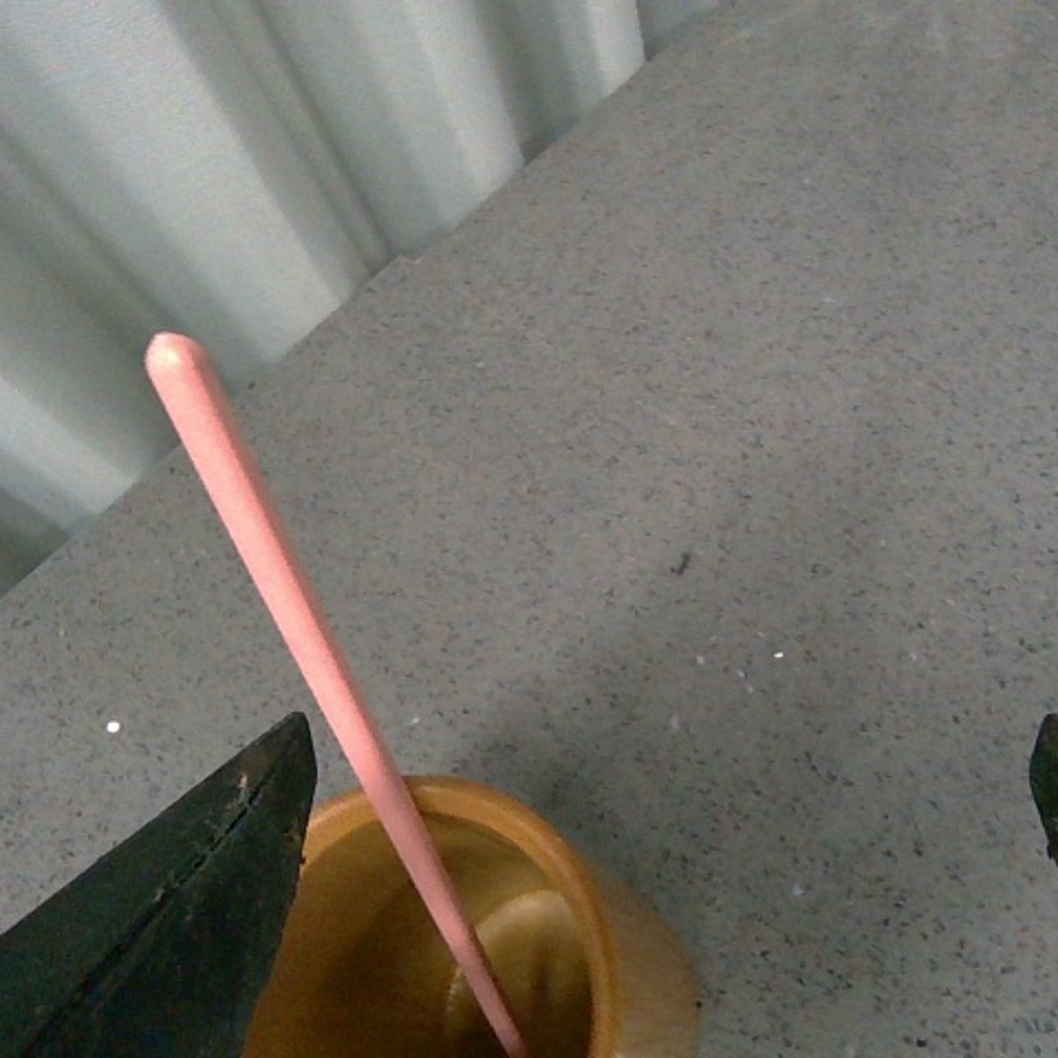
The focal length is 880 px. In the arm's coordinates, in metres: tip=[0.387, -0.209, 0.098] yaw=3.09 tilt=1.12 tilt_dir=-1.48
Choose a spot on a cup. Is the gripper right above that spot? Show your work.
Cup: pixel (594, 970)
Going straight down, the gripper lands at: (783, 964)
Gap right in the image ≈ -0.024 m
Gap up in the image ≈ -0.016 m
Image right, in the arm's axes = (cos(yaw), sin(yaw)) = (cos(3.09), sin(3.09)) = (-0.999, 0.052)
Image up, in the arm's axes = (-sin(yaw), cos(yaw)) = (-0.052, -0.999)
Move = gap right × image right + gap up × image up = -0.024 × (-0.999, 0.052) + (-0.016) × (-0.052, -0.999) = (0.025, 0.015) m
New position = tip + move = (0.387, -0.209) + (0.025, 0.015) = (0.412, -0.194) m
Length of the move = √(0.025² + 0.015²) = 0.029 m
Lined up (within 0.02 m)? 0.029 ≥ 0.02, so no
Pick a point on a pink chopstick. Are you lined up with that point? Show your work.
Pink chopstick: pixel (177, 364)
Going straight down, the gripper lands at: (783, 964)
Gap right in the image ≈ -0.063 m
Gap up in the image ≈ 0.053 m
Image right, in the arm's axes = (cos(yaw), sin(yaw)) = (cos(3.09), sin(3.09)) = (-0.999, 0.052)
Image up, in the arm's axes = (-sin(yaw), cos(yaw)) = (-0.052, -0.999)
Move = gap right × image right + gap up × image up = -0.063 × (-0.999, 0.052) + 0.053 × (-0.052, -0.999) = (0.060, -0.056) m
New position = tip + move = (0.387, -0.209) + (0.060, -0.056) = (0.447, -0.265) m
Length of the move = √(0.060² + (-0.056)²) = 0.082 m
Lined up (within 0.02 m)? 0.082 ≥ 0.02, so no
